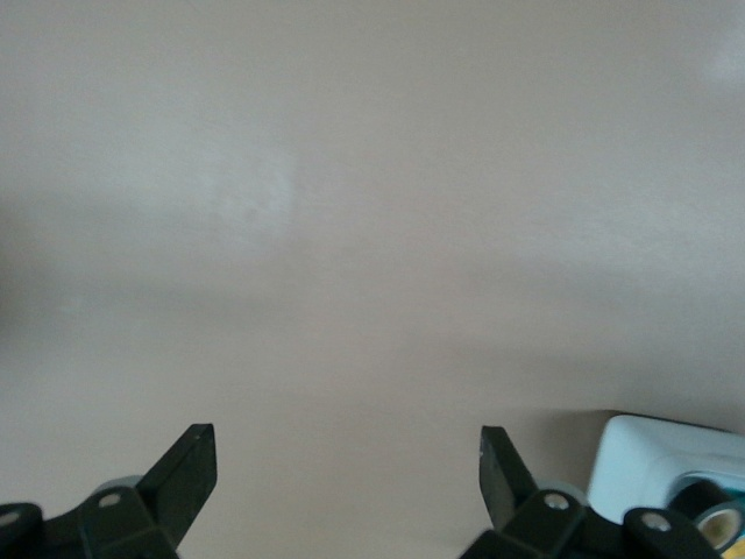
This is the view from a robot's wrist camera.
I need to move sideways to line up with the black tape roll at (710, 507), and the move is 22.7 centimetres to the right.
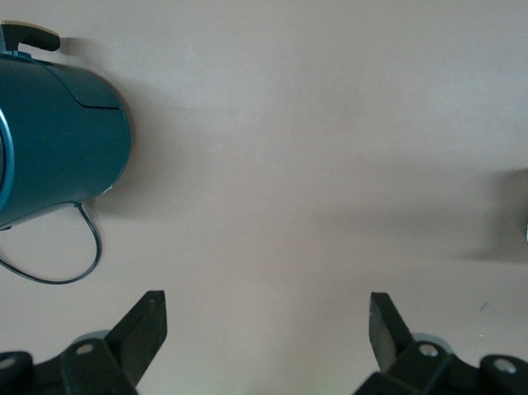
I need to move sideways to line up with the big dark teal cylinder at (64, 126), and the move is 27.6 centimetres to the left.
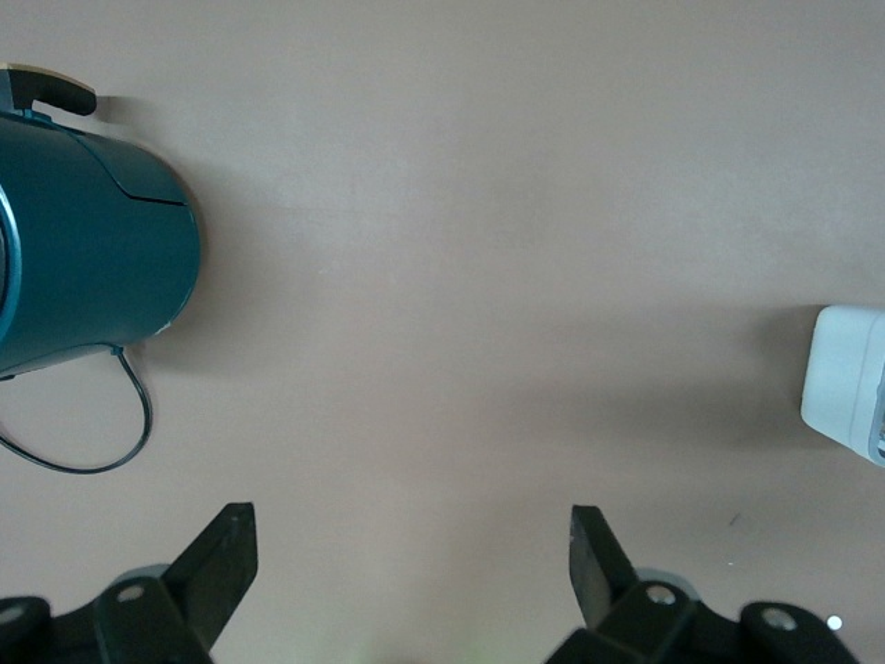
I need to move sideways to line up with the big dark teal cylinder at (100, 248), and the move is 28.1 centimetres to the left.
